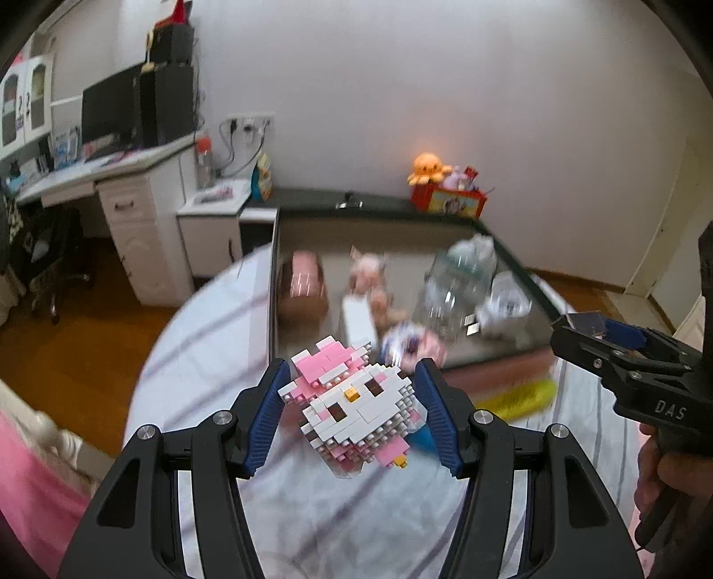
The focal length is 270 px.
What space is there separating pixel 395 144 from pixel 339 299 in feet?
3.866

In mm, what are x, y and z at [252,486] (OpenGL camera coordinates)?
(-63, -125, -138)

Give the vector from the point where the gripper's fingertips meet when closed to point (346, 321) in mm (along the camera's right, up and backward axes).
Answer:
(-2, 13, -77)

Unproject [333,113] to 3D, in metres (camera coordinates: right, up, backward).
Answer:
(-0.076, 0.829, -1.075)

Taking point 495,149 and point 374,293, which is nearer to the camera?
point 374,293

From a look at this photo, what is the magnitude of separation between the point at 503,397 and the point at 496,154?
1.444m

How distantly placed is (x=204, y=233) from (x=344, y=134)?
0.784 m

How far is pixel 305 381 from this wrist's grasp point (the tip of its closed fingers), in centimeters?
3.5

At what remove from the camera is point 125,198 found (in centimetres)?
73.6

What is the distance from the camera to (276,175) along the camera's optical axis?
126.1cm

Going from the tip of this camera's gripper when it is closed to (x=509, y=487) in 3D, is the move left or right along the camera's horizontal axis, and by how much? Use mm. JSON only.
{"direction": "right", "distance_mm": 37}

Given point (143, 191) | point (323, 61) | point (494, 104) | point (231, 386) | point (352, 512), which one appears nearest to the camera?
point (352, 512)

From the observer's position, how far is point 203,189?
3.666ft

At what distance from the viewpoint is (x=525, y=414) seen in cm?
19.4

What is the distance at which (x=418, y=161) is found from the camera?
3.697 feet

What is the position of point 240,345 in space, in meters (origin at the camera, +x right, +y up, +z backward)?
(-0.095, -0.046, -0.223)

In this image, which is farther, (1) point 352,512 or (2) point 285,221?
(2) point 285,221

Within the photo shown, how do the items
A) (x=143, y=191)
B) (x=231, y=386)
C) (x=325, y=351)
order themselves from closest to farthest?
(x=325, y=351) → (x=231, y=386) → (x=143, y=191)

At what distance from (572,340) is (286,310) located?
21.0cm

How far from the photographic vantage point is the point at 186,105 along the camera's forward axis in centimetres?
86.0

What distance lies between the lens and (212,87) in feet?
3.009

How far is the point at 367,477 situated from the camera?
155mm

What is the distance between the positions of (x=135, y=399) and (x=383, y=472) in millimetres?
204

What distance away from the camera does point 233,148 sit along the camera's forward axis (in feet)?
3.715

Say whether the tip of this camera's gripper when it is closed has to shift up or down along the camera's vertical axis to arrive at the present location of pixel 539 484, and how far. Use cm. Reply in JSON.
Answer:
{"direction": "down", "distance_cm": 1.9}

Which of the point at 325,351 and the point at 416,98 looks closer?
the point at 325,351

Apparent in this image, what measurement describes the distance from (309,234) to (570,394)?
0.359m
